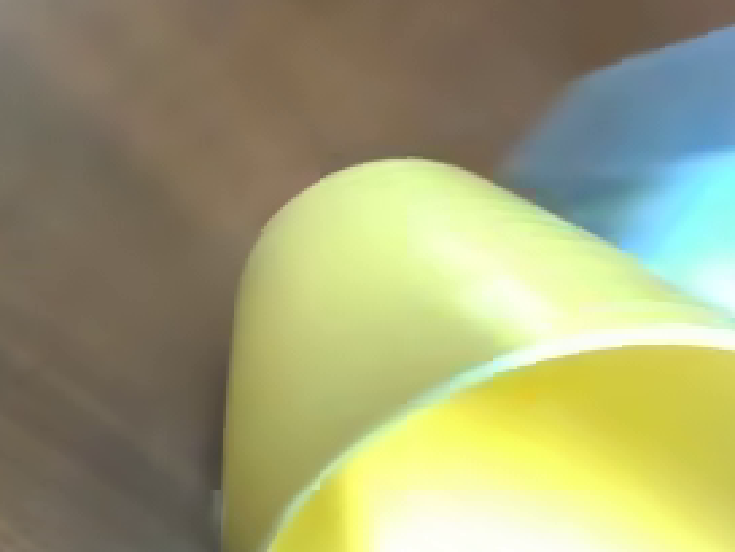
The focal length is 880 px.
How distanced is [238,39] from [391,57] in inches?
2.28

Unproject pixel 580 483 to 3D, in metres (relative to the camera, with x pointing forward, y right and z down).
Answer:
(0.166, 0.038, 0.038)

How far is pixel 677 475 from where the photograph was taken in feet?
0.508

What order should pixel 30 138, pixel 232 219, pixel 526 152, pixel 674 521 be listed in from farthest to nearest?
pixel 526 152 → pixel 232 219 → pixel 30 138 → pixel 674 521

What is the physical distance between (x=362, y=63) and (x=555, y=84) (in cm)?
8.3

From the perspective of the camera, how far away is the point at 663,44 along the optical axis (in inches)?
14.65

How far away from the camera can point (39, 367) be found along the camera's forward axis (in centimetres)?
26.9

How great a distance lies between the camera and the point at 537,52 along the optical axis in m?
0.345

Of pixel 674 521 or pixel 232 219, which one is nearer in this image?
pixel 674 521

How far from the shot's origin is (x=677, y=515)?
0.508 ft

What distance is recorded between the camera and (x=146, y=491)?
0.949 feet

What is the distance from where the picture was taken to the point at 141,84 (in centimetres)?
27.6

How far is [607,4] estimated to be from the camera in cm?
35.8

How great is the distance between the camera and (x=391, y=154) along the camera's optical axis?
1.050 ft

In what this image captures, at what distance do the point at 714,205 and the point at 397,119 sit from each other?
4.30 inches

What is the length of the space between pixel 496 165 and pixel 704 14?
11.7 cm

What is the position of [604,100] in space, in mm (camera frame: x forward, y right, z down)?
(355, 89, -67)

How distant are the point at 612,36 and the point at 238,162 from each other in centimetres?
16.3

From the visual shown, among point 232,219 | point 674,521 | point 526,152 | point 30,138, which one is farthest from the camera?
point 526,152

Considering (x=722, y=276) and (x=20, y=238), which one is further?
(x=722, y=276)

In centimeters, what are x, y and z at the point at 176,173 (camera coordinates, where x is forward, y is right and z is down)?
(28.4, -6.4, -3.4)

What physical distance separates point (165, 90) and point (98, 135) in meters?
0.027

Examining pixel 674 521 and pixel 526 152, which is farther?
pixel 526 152
